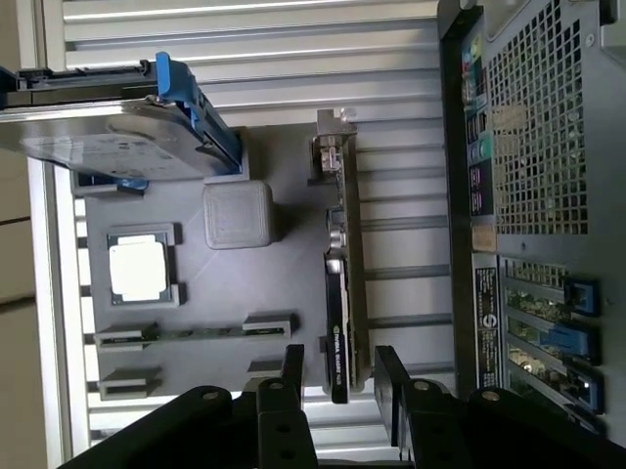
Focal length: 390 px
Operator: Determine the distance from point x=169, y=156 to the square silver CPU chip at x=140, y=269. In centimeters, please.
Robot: 10.4 cm
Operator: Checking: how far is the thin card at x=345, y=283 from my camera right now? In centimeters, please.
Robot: 22.8 cm
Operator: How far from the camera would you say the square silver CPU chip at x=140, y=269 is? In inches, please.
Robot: 11.4 in
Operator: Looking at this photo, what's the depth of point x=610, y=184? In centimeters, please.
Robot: 14.8 cm
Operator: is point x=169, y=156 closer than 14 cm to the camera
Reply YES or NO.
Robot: NO
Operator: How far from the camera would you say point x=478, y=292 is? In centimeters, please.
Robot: 28.9 cm
